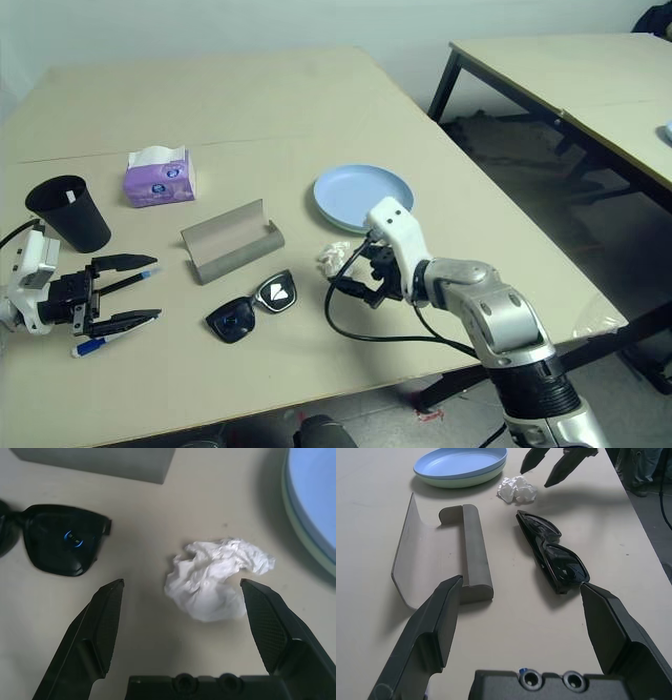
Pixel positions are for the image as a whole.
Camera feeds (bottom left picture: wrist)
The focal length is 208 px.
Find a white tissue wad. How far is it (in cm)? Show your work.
Position in the image: (212, 582)
Endpoints: (190, 616), (238, 538)
Size in the image = √((238 − 190)² + (616 − 538)²) = 92 px
Physical size ≈ 6.6 cm
Depth = focal length × physical size ÷ size in the image = 208 × 6.6 ÷ 92 = 14.9 cm
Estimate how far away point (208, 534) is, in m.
0.172
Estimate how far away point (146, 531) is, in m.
0.178
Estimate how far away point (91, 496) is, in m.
0.195
